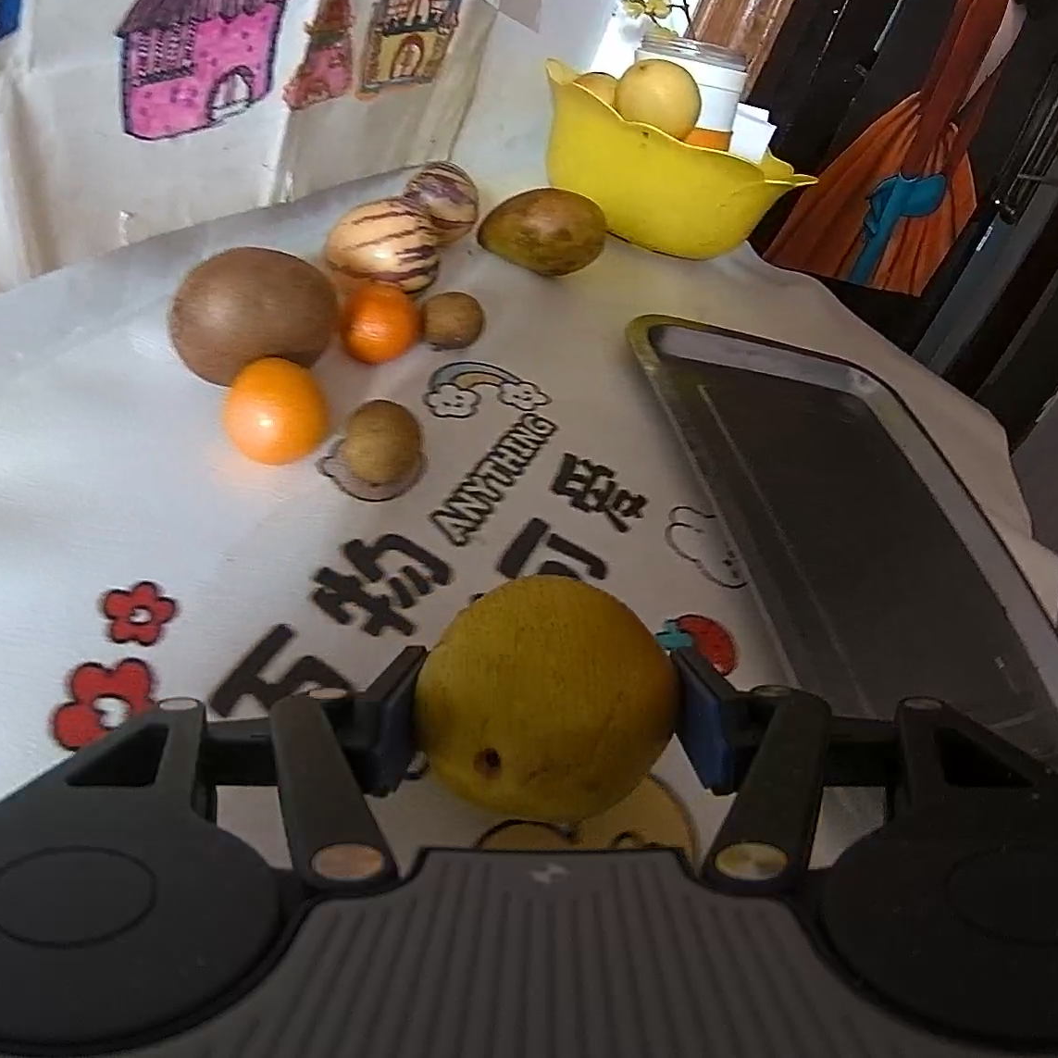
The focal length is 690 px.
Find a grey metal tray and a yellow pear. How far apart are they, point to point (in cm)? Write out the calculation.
Grey metal tray: pixel (868, 521), depth ≈ 32.1 cm
Yellow pear: pixel (544, 689), depth ≈ 11.2 cm
Offset in the image plane ≈ 16.3 cm
Depth offset = 32.1 − 11.2 = 20.9 cm
Straight-line distance = √(offset in the image plane² + depth offset²) = √(16.3² + 20.9²) = 26.5 cm
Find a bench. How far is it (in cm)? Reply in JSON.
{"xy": [34, 503], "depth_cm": 16.4}
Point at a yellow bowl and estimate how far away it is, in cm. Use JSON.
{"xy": [653, 198], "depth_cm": 43.2}
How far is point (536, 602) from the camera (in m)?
0.13
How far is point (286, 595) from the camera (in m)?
0.18
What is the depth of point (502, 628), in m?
0.12
